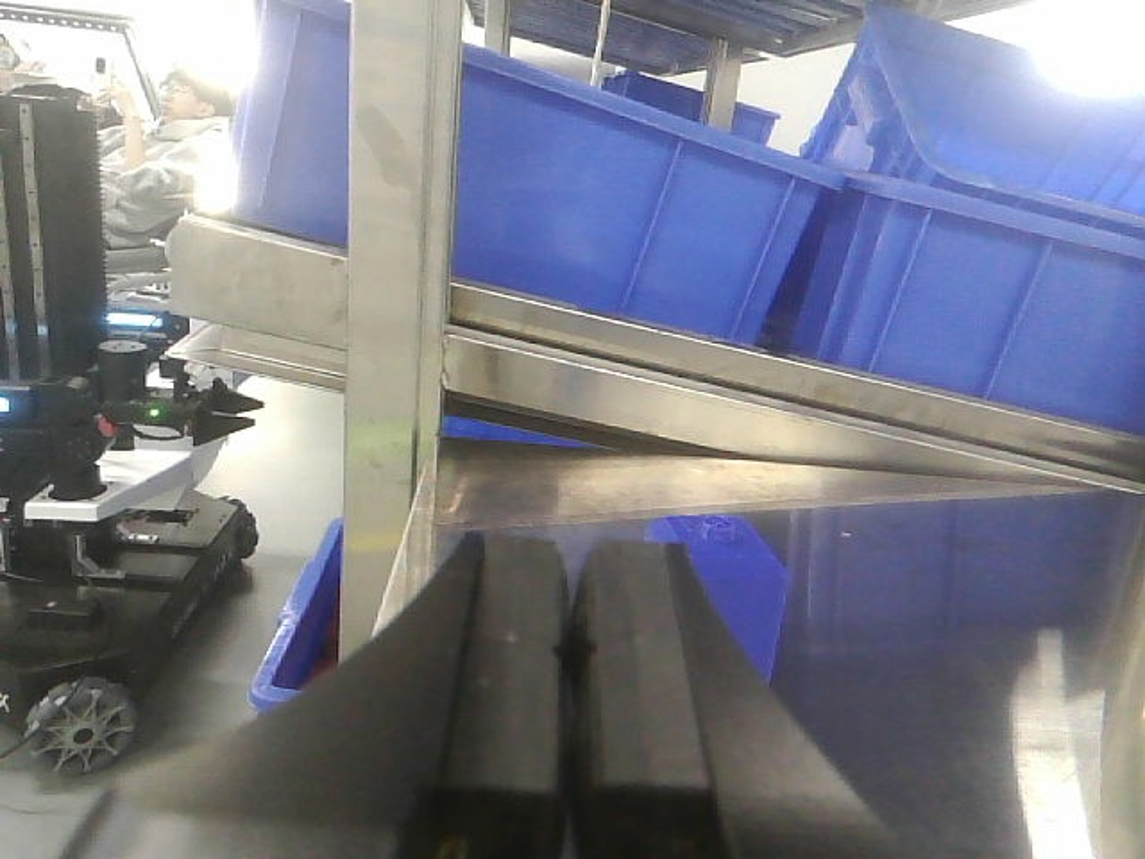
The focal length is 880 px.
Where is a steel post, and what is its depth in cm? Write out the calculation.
Position in the image: (394, 269)
Endpoints: (347, 328), (442, 331)
Apparent size = sqrt((442 - 347)**2 + (331 - 328)**2) = 95 px
True size ~ 6.1 cm
Distance from the camera = focal length * true size / apparent size = 880 * 6.1 / 95 = 56.5 cm
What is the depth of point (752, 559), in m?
0.33
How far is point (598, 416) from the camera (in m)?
0.62
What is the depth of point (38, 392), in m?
1.16
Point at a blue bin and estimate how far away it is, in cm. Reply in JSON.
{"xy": [296, 627], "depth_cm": 86.0}
